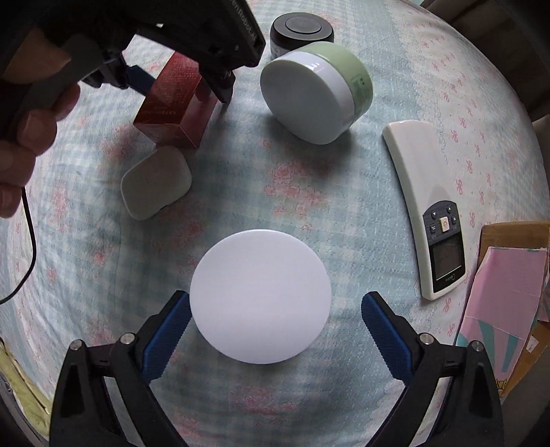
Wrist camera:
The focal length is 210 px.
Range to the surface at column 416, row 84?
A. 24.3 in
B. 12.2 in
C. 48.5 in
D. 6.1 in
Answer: D.
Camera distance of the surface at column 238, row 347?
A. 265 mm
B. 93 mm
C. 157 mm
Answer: B.
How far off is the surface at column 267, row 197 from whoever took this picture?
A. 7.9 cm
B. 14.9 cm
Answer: B.
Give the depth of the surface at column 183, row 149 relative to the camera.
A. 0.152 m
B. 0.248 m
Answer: A.
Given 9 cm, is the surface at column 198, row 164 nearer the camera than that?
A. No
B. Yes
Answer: A.
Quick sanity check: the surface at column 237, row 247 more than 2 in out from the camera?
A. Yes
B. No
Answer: A.
